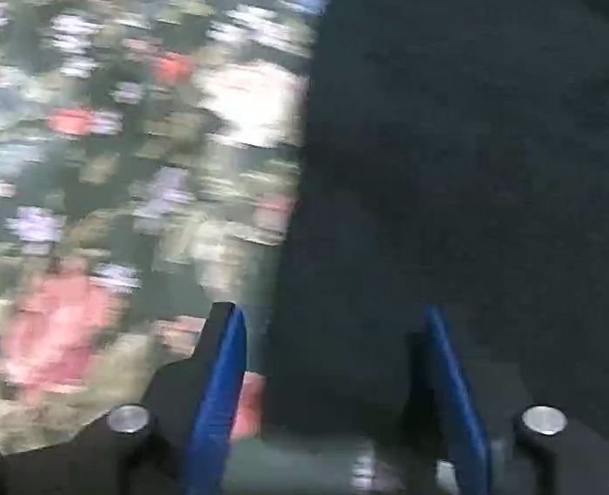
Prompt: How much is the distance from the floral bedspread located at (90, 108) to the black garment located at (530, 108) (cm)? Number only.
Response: 20.7

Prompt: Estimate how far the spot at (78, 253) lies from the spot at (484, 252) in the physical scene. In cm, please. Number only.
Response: 15.5

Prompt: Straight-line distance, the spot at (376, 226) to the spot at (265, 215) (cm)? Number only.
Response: 4.1

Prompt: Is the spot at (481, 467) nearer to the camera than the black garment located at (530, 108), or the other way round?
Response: spot at (481, 467)

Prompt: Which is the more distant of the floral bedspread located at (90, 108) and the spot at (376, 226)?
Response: floral bedspread located at (90, 108)

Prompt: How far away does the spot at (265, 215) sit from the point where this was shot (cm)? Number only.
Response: 19.0

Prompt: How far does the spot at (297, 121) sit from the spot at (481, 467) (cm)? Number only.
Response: 16.1

